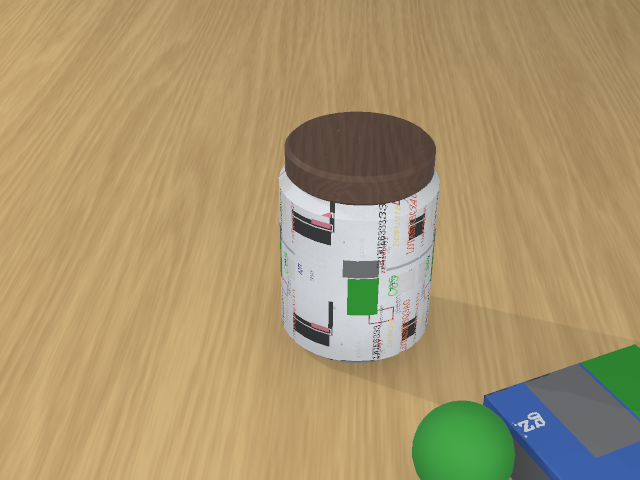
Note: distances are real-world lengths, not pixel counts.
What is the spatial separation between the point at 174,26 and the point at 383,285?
1.743ft

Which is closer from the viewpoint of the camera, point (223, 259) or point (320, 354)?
point (320, 354)

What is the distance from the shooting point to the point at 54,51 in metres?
0.818

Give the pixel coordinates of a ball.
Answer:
(463, 444)

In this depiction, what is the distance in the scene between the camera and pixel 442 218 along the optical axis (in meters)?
0.578

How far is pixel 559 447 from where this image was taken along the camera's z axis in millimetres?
372

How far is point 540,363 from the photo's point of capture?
46.0 cm

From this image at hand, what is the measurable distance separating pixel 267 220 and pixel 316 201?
166 millimetres

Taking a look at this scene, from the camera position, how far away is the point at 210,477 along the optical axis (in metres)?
0.395

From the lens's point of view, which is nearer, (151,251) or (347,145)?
(347,145)

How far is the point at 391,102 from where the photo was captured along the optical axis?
28.68 inches

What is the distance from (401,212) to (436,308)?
10.5 centimetres

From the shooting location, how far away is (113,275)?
52.3 cm

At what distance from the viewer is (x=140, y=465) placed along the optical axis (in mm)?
400

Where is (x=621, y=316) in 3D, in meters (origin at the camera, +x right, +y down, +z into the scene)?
(0.165, 0.042, 0.493)

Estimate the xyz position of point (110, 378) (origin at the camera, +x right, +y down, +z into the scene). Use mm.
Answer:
(-104, 69, 448)

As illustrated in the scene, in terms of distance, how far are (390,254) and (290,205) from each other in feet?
0.171

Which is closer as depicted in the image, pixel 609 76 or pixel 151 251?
pixel 151 251
